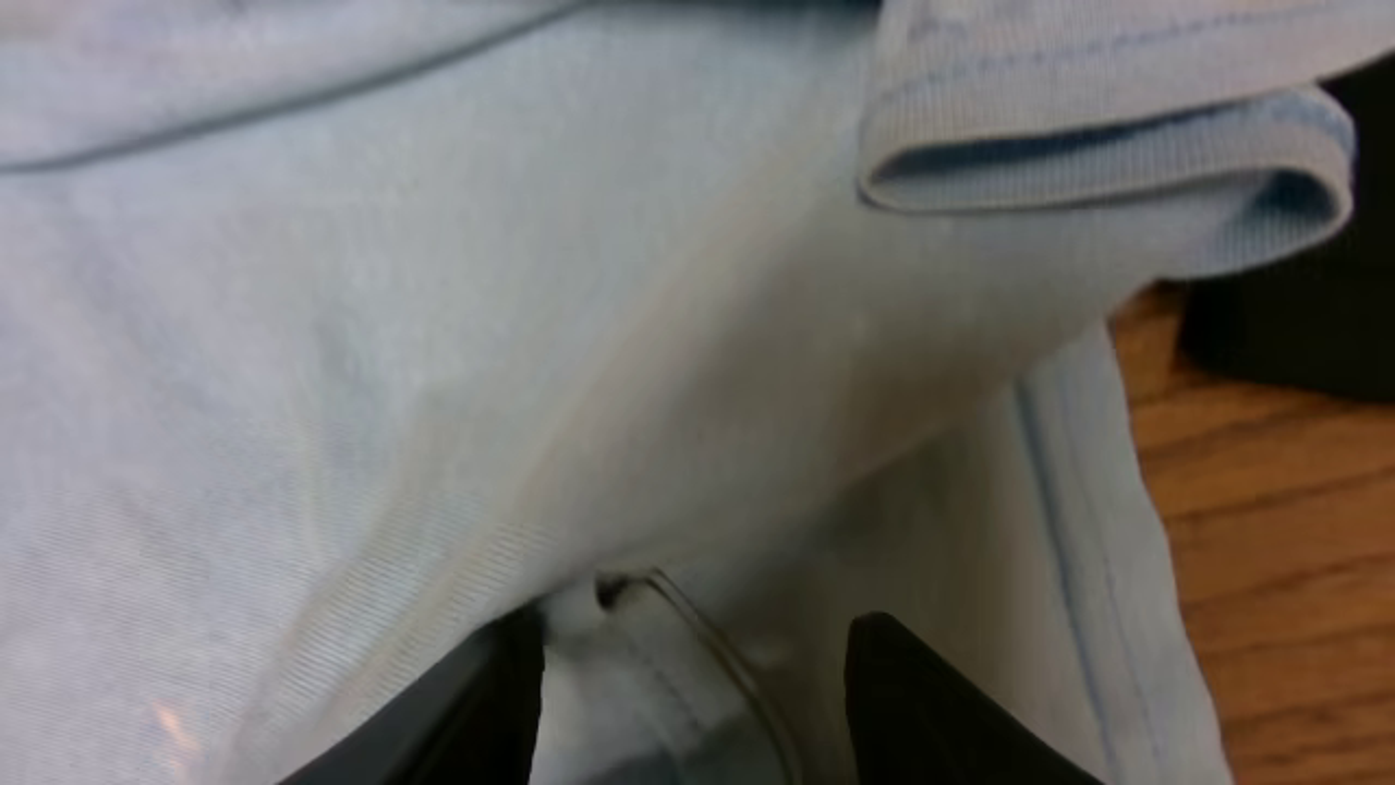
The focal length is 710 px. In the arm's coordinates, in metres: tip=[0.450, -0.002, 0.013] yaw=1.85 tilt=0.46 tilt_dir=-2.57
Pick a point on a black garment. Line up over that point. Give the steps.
Black garment: pixel (1291, 323)
Spot straight below the gripper: (706, 610)
Gap right in the picture ≈ 0.082 m
Gap up in the picture ≈ 0.045 m
Picture right, in the arm's axes = (cos(yaw), sin(yaw)) = (cos(1.85), sin(1.85)) = (-0.276, 0.961)
Picture up, in the arm's axes = (-sin(yaw), cos(yaw)) = (-0.961, -0.276)
Move = gap right * picture right + gap up * picture up = 0.082 * (-0.276, 0.961) + 0.045 * (-0.961, -0.276) = (-0.066, 0.066) m
New position = tip + move = (0.450, -0.002) + (-0.066, 0.066) = (0.384, 0.064) m
Length of the move = sqrt((-0.066)^2 + 0.066^2) = 0.093 m
Lined up already (within 0.02 m)? 0.093 >= 0.02, so no
